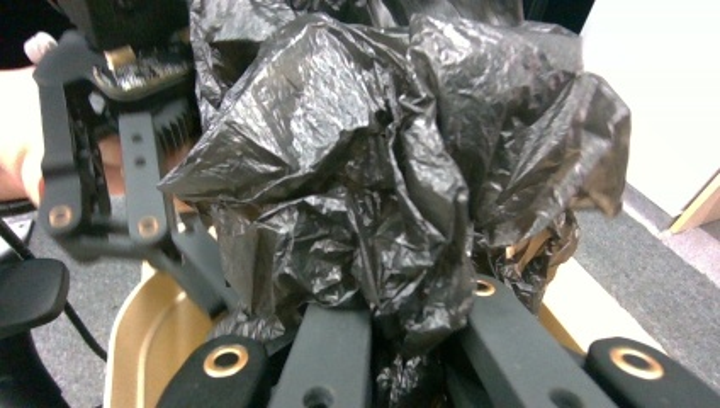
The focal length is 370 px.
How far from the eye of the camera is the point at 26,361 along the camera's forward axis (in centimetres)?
44.3

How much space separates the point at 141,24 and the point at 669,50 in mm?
1670

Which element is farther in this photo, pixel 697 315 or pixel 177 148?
pixel 697 315

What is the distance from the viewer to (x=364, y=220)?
70 millimetres

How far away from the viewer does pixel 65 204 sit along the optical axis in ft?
0.34

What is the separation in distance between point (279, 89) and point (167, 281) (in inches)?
5.13

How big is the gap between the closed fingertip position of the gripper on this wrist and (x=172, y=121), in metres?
0.08

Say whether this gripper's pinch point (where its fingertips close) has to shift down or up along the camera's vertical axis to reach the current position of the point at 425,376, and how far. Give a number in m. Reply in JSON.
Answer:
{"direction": "down", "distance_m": 0.028}

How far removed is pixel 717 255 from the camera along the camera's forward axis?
132.9 cm

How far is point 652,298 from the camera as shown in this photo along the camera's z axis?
120.0 centimetres

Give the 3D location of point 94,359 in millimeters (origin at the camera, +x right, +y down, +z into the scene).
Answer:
(-743, 437, 1026)

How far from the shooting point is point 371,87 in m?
0.07

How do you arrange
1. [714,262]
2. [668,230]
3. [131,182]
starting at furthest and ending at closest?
[668,230], [714,262], [131,182]

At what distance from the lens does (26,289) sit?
1.345ft

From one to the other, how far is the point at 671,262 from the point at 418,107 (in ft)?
5.47

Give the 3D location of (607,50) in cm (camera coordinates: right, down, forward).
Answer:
(98.7, -61.1, 145.6)

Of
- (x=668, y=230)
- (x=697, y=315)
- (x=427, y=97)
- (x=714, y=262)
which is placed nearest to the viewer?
(x=427, y=97)

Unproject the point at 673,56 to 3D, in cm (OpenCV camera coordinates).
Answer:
(107.1, -50.0, 125.0)

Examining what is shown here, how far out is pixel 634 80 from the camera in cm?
139.1

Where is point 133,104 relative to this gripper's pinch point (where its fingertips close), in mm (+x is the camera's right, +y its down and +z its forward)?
(-83, -39, 8)

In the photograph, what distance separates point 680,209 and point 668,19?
0.67 meters

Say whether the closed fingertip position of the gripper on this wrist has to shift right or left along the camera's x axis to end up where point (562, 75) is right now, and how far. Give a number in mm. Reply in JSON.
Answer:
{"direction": "right", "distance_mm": 33}

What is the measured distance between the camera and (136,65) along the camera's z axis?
123 mm

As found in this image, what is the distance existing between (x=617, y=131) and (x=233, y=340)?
0.291ft

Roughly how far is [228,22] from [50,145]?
7.2 cm

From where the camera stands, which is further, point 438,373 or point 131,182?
point 131,182

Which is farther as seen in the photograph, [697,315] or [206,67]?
[697,315]
